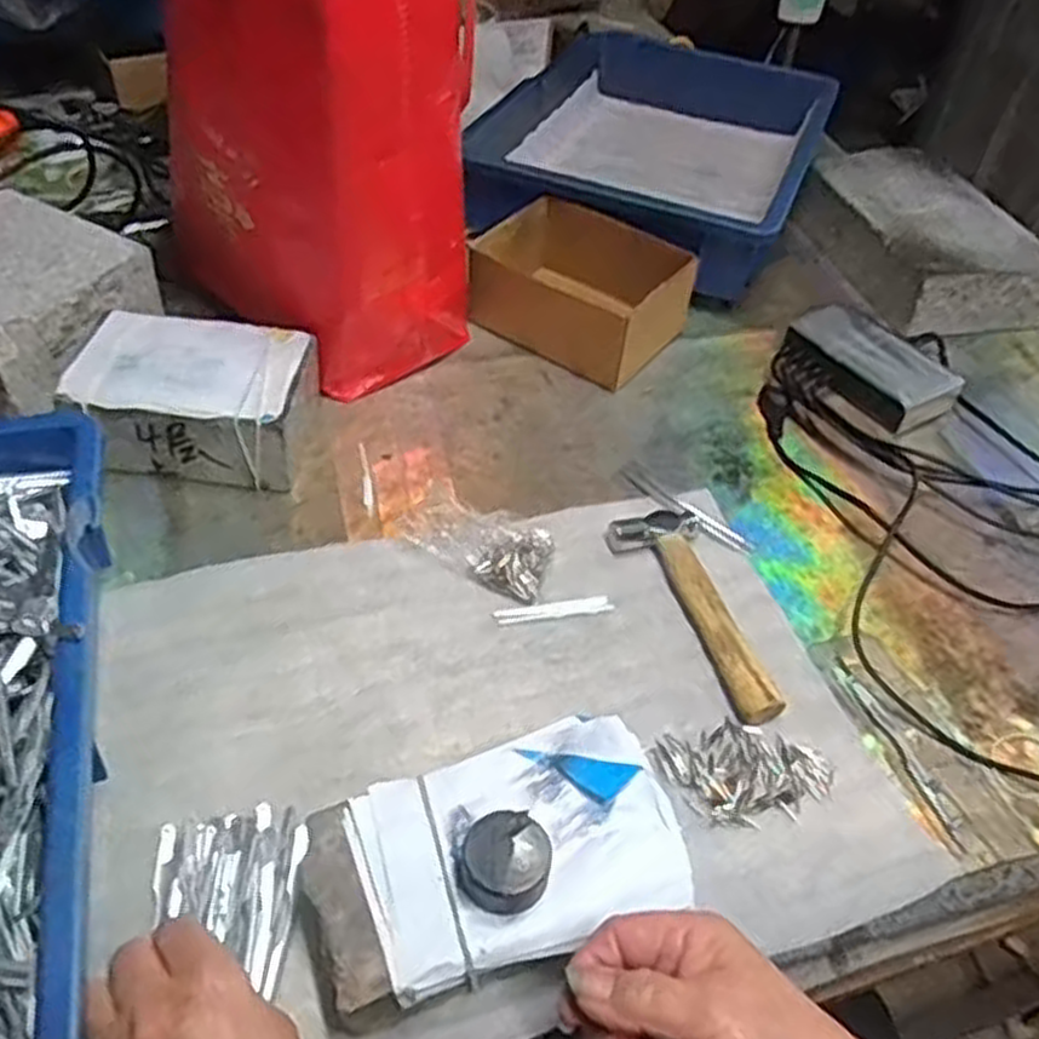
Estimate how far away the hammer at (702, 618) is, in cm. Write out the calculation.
Edges: (632, 517), (780, 713)
True size across the line of sight: about 15.1 cm
Size in the image = sqrt((780 - 632)^2 + (713 - 517)^2) = 246 px
Focal length: about 930 px
Distance from the camera = focal length * true size / size in the image = 930 * 15.1 / 246 = 57.1 cm
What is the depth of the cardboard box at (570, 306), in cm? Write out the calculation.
Edges: (471, 240), (678, 334)
True size across the line of sight: about 18.5 cm
Size in the image = sqrt((678 - 471)^2 + (334 - 240)^2) = 227 px
Distance from the camera = focal length * true size / size in the image = 930 * 18.5 / 227 = 75.8 cm
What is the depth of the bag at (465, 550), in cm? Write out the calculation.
Edges: (396, 520), (541, 588)
True size across the line of sight: about 10.2 cm
Size in the image = sqrt((541 - 396)^2 + (588 - 520)^2) = 160 px
Distance from the camera = focal length * true size / size in the image = 930 * 10.2 / 160 = 59.3 cm
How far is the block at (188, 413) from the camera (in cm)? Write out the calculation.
Edges: (56, 386), (317, 420)
True size across the line of sight: about 18.0 cm
Size in the image = sqrt((317 - 56)^2 + (420 - 386)^2) = 263 px
Distance from the camera = focal length * true size / size in the image = 930 * 18.0 / 263 = 63.7 cm
